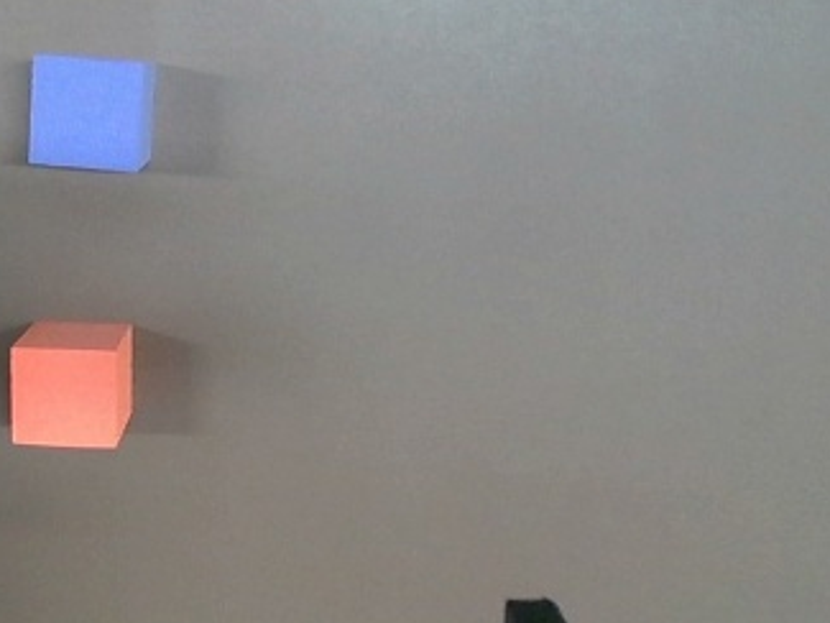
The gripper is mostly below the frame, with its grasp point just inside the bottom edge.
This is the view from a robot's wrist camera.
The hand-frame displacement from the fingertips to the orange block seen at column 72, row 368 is 4.2 inches left, 2.1 inches down and 16.2 inches forward.
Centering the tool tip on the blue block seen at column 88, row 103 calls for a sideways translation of 3.6 inches left.
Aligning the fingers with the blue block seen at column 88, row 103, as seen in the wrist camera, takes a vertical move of 4.0 inches up.
